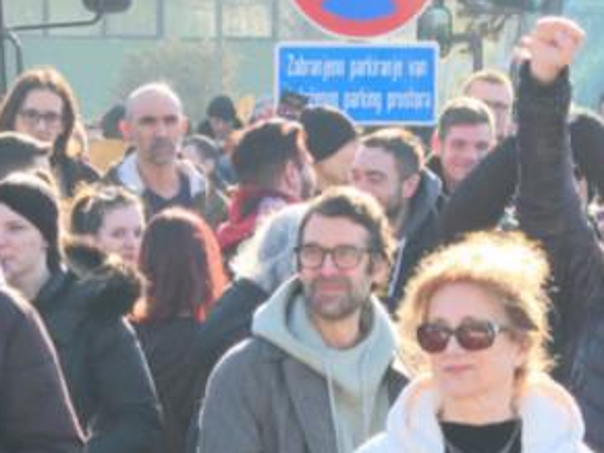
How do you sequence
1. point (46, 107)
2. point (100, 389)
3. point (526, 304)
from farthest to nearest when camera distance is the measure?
point (46, 107)
point (100, 389)
point (526, 304)

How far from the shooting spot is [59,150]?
50.2 ft

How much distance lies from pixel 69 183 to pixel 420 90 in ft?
4.93

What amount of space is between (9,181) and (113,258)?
0.46m

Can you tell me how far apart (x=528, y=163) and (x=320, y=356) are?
3.60ft

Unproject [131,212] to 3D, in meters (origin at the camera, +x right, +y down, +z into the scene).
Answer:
(-0.56, -0.04, 12.54)

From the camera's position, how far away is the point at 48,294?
10492mm

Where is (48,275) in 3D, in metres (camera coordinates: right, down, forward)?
(-0.70, 0.13, 10.55)

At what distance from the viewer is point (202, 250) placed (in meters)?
11.6

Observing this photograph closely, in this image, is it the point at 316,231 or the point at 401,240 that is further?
the point at 401,240

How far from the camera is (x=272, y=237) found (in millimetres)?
10525

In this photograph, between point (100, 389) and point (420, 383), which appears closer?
point (420, 383)

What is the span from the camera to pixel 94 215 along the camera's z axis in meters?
12.6

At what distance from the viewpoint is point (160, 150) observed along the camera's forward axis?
1586 centimetres

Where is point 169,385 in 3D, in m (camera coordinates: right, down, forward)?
(-0.40, 0.48, 11.58)

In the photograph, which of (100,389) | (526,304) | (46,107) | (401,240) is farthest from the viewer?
(46,107)

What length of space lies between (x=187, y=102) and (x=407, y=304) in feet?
215

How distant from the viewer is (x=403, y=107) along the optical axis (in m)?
15.6

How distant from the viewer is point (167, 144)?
15840mm

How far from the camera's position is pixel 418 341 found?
7.45 m

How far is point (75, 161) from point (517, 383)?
8060 mm

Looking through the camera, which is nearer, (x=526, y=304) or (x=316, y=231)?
(x=526, y=304)

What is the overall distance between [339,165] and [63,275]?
472 centimetres
